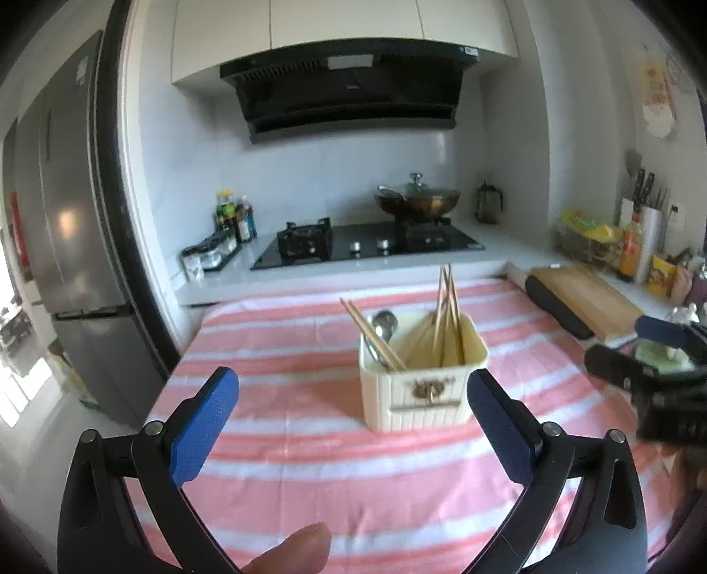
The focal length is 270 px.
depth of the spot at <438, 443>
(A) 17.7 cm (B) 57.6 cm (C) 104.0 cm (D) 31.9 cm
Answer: D
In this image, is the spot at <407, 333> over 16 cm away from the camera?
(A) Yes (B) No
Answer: A
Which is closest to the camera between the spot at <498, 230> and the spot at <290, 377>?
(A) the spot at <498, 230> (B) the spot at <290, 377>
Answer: B
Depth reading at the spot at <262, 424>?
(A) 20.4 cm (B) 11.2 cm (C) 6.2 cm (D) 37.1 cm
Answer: D
